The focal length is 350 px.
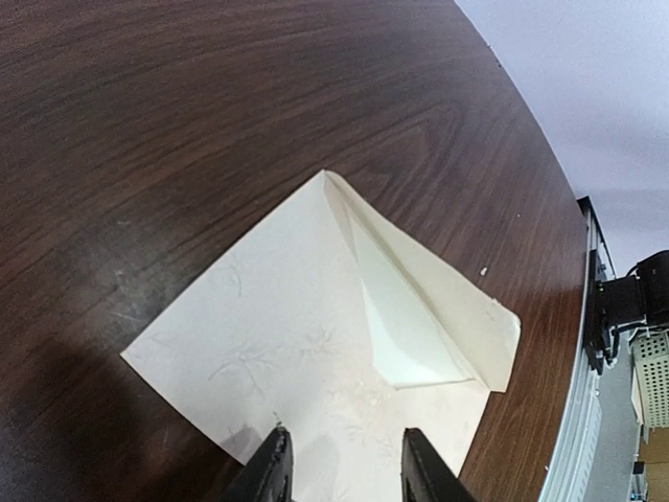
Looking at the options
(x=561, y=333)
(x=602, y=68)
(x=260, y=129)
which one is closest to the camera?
(x=260, y=129)

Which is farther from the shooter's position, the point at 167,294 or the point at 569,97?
the point at 569,97

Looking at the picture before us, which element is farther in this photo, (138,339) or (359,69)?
(359,69)

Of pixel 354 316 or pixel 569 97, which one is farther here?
pixel 569 97

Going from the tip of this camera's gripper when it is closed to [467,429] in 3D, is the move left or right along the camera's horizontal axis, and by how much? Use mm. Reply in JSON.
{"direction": "right", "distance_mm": 68}

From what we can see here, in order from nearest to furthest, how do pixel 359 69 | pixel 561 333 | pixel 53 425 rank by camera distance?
pixel 53 425
pixel 359 69
pixel 561 333

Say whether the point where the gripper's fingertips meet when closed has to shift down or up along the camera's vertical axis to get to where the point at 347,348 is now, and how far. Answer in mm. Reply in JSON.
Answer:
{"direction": "up", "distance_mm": 18}

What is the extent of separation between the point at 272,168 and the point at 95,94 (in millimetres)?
79

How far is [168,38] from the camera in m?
0.123

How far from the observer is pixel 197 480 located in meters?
0.092

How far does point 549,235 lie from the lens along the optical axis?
13.02 inches

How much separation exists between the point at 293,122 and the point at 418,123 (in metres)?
0.103

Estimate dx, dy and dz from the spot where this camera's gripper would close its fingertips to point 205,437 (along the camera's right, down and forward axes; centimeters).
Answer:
(-4.6, 0.4, 0.5)

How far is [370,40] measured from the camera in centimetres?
21.8

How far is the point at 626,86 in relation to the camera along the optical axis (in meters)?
0.363

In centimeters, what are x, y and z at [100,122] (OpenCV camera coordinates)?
(-8.7, -5.0, 9.9)

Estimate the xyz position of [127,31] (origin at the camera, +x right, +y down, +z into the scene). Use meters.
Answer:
(-0.094, -0.100, 0.111)

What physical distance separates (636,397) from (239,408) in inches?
31.67

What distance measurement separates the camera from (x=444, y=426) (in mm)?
163

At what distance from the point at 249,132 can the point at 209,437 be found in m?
0.118

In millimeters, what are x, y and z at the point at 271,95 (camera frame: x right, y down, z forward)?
(-34, -78, 150)

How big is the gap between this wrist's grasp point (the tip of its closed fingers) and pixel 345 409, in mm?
38

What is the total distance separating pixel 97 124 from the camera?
99 mm

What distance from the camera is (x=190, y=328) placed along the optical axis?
105 mm

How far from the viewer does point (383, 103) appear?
0.202 meters

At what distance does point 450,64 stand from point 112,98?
298 mm

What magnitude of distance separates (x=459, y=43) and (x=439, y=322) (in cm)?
33.6
